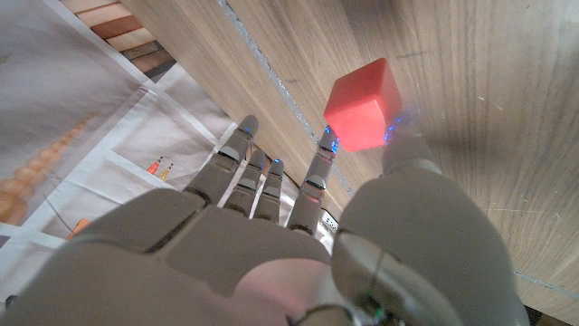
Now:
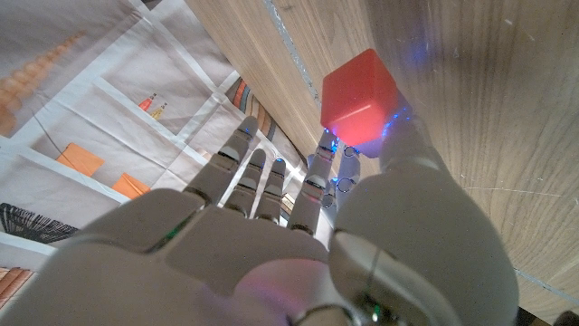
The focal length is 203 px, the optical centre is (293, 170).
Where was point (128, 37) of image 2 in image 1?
[135, 110]
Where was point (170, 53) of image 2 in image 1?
[174, 118]
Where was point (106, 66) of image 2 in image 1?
[116, 140]
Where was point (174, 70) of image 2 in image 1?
[178, 132]
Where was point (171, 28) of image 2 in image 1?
[174, 95]
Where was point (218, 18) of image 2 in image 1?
[220, 84]
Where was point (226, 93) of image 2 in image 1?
[227, 144]
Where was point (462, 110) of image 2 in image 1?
[453, 153]
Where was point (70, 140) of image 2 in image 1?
[80, 217]
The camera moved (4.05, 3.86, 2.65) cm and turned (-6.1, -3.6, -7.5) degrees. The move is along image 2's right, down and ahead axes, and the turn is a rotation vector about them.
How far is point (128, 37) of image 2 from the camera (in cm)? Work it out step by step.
In image 1: (135, 110)
Lens distortion: small, but non-square pixels can throw off triangulation
Estimated depth: about 38.1 cm
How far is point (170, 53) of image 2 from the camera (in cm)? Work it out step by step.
In image 1: (174, 118)
Lens distortion: small, but non-square pixels can throw off triangulation
Estimated depth: about 42.7 cm
